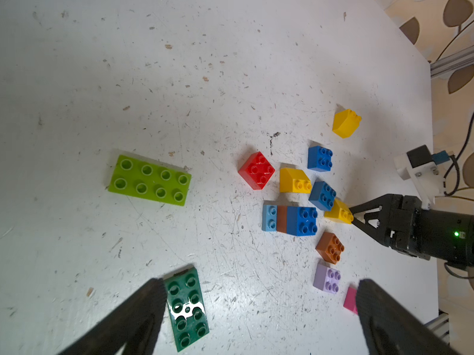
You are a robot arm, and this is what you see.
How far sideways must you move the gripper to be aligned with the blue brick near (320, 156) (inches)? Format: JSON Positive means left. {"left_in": -4}
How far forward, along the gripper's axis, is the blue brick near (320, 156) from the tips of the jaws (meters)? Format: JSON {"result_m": 0.22}
